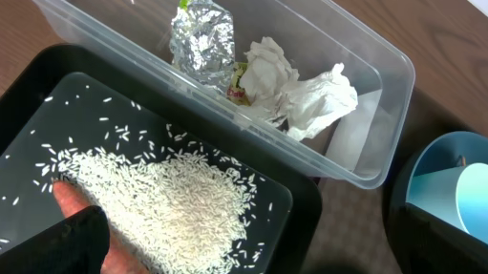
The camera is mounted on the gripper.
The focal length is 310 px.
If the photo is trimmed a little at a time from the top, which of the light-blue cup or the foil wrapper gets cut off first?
the foil wrapper
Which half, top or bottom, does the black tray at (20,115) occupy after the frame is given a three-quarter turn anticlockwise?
top
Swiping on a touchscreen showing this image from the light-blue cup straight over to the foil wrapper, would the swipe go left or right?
left
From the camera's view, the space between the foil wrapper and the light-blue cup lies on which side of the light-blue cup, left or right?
left
